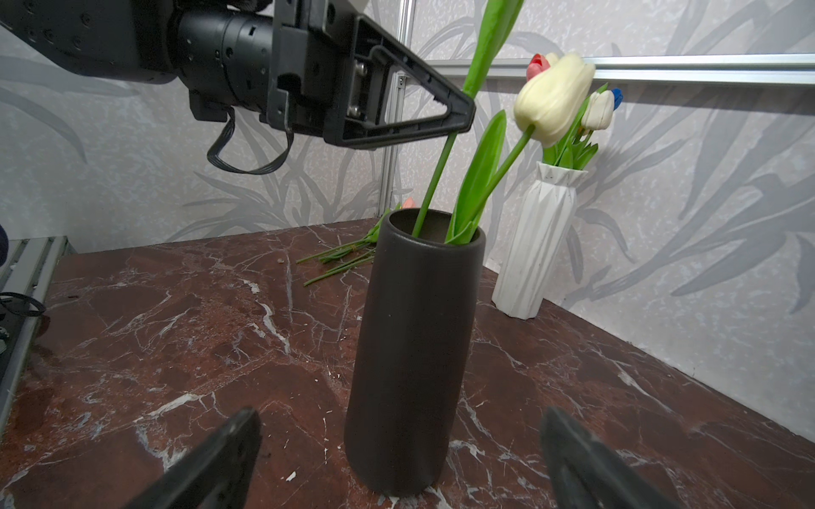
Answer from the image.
Q1. With the camera held level facing south, which way from centre lies the white ribbed vase at 536,246, west or east?
A1. west

Q2. Discarding the one that sits higher in the picture, which of the black cylindrical vase at 414,352 or the white ribbed vase at 536,246 is kept?
A2. the black cylindrical vase

